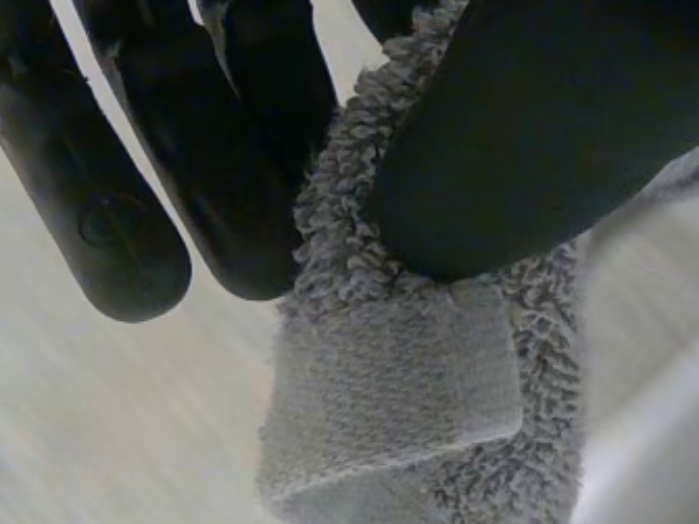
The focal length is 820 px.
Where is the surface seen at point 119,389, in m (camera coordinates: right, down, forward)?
(-0.163, 0.091, 0.577)

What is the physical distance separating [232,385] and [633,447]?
28.9 centimetres

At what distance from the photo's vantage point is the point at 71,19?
1.952 ft

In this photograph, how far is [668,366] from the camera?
625mm

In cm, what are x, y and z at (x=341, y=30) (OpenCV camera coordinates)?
(-0.6, -17.2, 61.8)

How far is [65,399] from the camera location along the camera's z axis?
573mm

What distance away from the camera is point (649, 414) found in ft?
1.973

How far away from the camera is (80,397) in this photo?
0.574 metres

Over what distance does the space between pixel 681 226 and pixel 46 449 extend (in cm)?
50.1

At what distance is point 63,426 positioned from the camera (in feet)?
1.873

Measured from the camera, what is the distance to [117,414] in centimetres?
57.6

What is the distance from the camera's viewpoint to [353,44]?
61.9 cm

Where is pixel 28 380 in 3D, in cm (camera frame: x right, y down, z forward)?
(-22.5, 8.4, 57.1)

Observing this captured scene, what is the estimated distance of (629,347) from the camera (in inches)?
24.51

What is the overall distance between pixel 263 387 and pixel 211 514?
9.8cm
